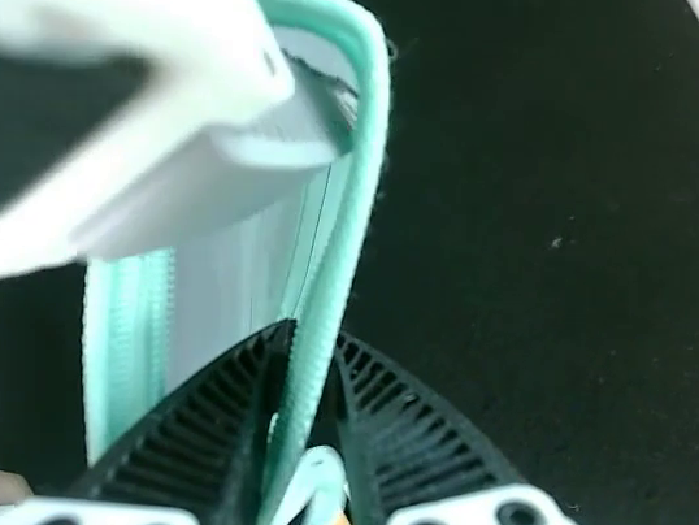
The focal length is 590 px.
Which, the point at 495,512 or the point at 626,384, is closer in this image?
the point at 495,512

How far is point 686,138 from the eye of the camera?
1.224ft

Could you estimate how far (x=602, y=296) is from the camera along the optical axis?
1.183 feet

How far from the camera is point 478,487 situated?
0.086 meters

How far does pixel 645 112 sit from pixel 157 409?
371 mm

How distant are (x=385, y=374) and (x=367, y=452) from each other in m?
0.021

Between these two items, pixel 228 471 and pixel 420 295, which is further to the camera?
pixel 420 295

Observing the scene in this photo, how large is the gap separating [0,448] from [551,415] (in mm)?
289

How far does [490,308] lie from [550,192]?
8.2 cm

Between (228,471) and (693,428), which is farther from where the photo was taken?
(693,428)

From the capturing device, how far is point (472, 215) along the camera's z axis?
1.195 feet

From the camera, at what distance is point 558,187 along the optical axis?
36.8cm

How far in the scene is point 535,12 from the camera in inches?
15.10

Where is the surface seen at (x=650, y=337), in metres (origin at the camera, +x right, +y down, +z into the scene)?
(0.176, 0.044, 0.356)

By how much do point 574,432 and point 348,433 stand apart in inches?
10.64

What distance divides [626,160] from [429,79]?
0.132m

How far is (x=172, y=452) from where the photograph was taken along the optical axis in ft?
0.300

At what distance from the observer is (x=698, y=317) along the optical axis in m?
0.361

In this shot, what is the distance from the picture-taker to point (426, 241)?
0.360m

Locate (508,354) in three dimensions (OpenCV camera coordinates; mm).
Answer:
(91, 52, 343)

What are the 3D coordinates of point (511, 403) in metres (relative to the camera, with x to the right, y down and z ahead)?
(0.089, 0.077, 0.333)
